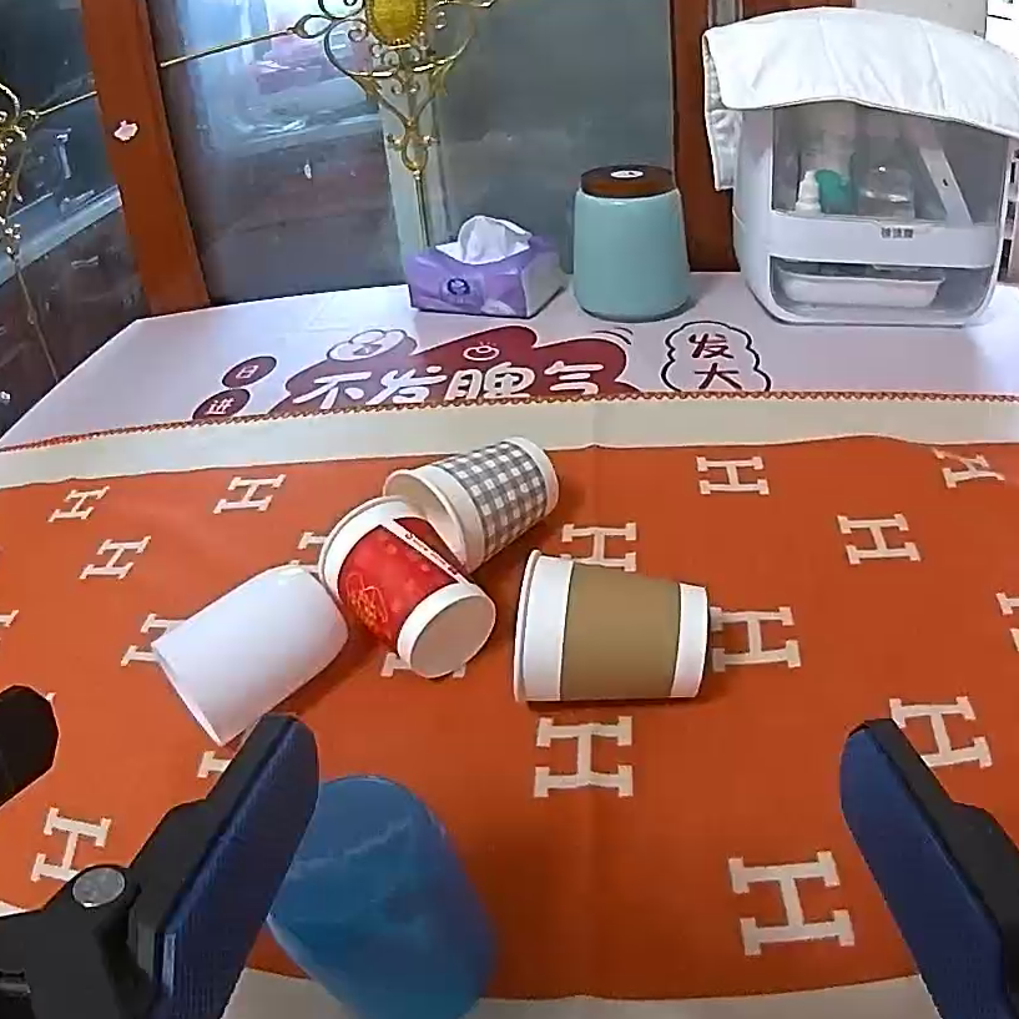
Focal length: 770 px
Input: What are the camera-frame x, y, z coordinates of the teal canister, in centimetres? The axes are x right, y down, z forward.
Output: (5.3, -24.6, 70.2)
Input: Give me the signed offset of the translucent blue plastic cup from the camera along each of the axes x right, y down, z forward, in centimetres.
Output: (-5.9, 11.2, 19.8)
